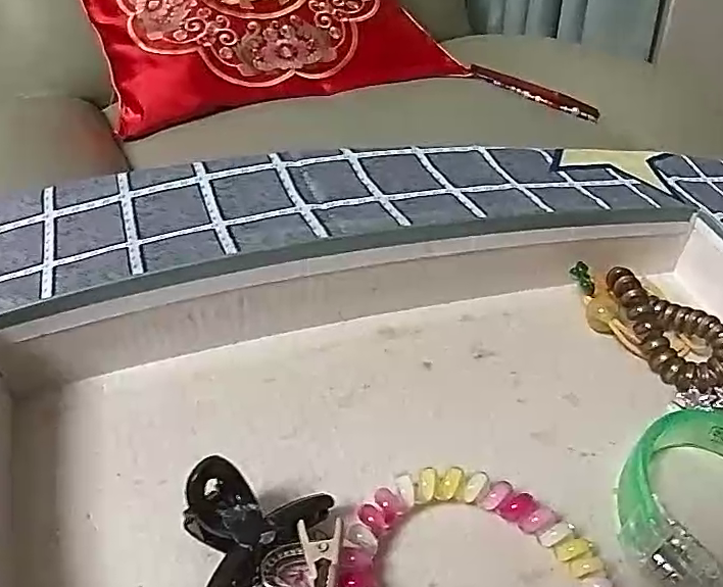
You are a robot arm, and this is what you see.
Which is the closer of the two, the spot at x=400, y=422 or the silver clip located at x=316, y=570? the silver clip located at x=316, y=570
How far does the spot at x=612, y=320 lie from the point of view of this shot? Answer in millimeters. 224 millimeters
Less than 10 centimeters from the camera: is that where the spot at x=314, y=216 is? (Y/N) N
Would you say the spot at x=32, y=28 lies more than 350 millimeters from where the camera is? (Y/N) Y
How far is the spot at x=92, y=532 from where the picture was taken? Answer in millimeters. 148 millimeters
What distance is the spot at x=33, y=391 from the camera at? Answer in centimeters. 18.3 centimeters
